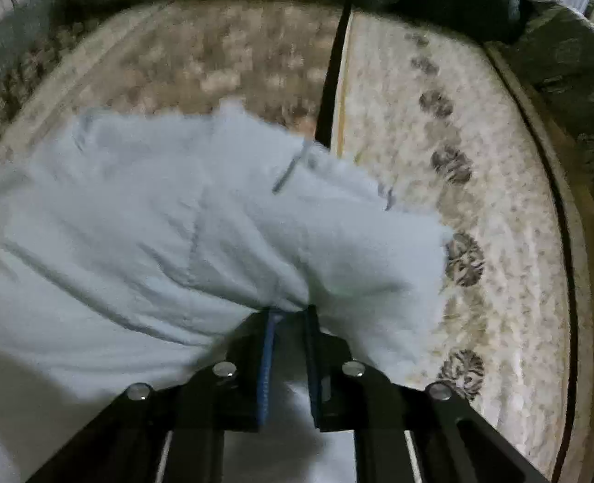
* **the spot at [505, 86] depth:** 0.333 m
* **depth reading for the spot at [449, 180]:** 0.250 m
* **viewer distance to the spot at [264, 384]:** 0.074 m
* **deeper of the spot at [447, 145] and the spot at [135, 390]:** the spot at [447, 145]
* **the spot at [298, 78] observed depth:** 0.297 m
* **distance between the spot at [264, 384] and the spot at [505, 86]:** 0.540 m
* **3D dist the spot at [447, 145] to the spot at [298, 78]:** 0.187 m
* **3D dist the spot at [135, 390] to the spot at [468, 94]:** 0.460 m
